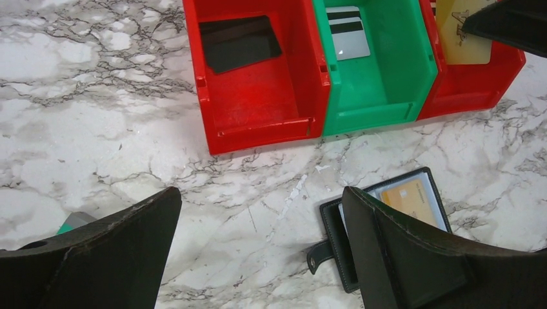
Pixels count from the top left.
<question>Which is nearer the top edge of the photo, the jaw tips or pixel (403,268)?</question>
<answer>the jaw tips</answer>
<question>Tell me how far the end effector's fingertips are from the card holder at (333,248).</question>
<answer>0.193 m</answer>
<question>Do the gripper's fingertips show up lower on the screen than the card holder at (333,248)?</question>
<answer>no</answer>
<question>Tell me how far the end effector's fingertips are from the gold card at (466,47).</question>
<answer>0.268 m</answer>
